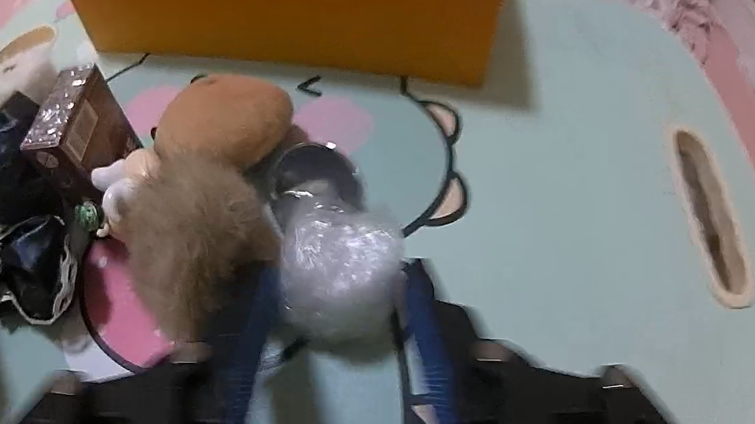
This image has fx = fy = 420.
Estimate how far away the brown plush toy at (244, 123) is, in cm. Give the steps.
Real size ≈ 5.1 cm
Edge pixels: (164, 109), (289, 132)
Apparent size = √((289 − 164)² + (132 − 109)²) = 127 px
Distance from the camera = focal length × real size ÷ apparent size = 420 × 5.1 ÷ 127 = 16.9 cm
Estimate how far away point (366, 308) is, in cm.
10.7
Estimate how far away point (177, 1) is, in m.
0.19
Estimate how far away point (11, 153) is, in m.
0.12
